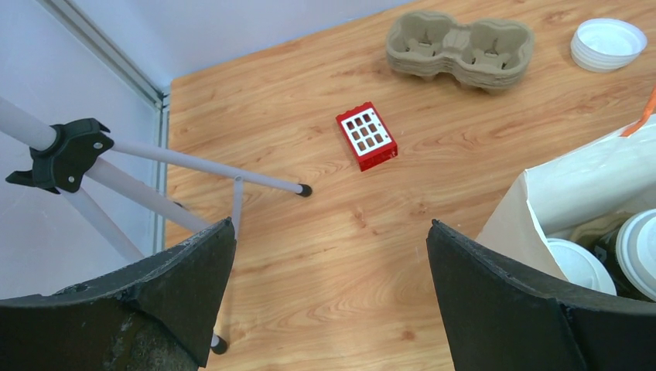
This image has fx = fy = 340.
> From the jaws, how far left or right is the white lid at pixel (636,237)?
The off-center distance of the white lid at pixel (636,237) from the gripper centerline is 0.274 metres to the right.
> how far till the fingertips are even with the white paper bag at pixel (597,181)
Depth-wise, along the approach, the white paper bag at pixel (597,181) lies in front of the fingers by 0.091 metres.
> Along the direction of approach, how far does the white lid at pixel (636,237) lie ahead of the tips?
Depth-wise, along the approach, the white lid at pixel (636,237) lies in front of the fingers by 0.074 metres.
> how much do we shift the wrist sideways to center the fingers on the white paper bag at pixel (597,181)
With respect to the gripper tips, the lateral displacement of the white paper bag at pixel (597,181) is 0.212 metres to the right.
